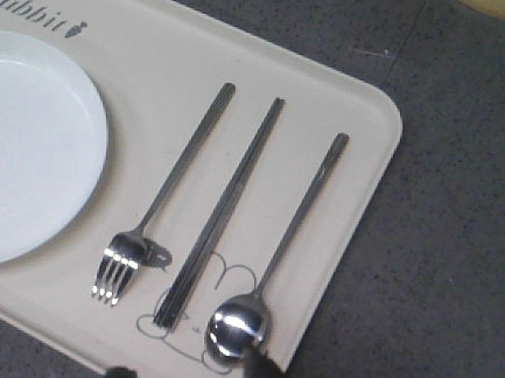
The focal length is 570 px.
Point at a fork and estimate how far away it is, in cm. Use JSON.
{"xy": [130, 250], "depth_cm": 36.7}
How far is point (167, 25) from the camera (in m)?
0.437
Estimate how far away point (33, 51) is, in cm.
42.1
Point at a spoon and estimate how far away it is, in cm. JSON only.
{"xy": [238, 326], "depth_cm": 35.2}
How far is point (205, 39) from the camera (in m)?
0.432
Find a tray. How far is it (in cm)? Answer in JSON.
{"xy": [158, 58], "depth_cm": 42.8}
